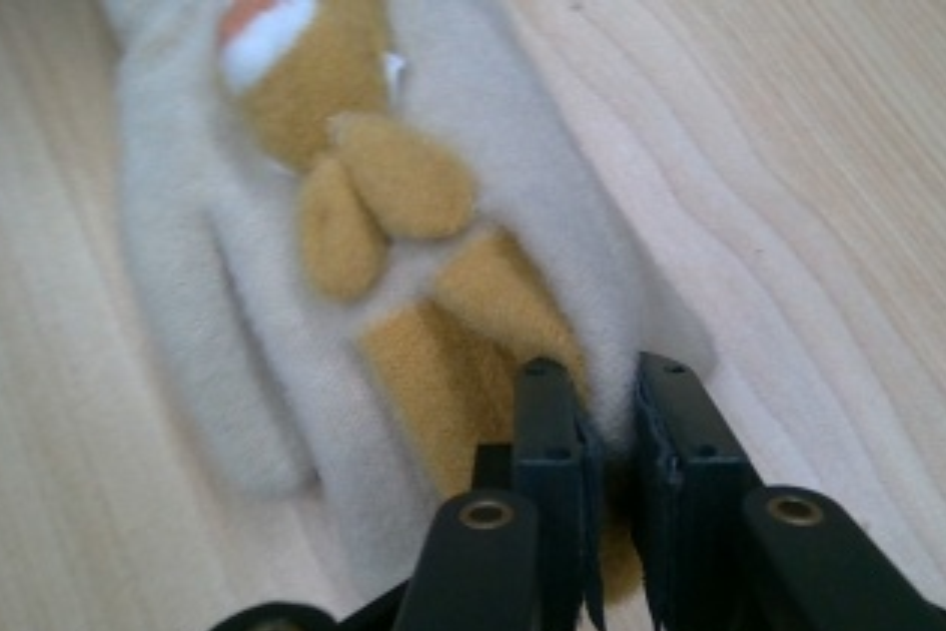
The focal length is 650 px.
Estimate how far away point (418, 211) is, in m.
0.112
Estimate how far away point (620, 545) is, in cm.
9.6
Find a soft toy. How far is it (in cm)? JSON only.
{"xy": [382, 238], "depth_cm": 11.7}
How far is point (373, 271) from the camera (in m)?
0.116
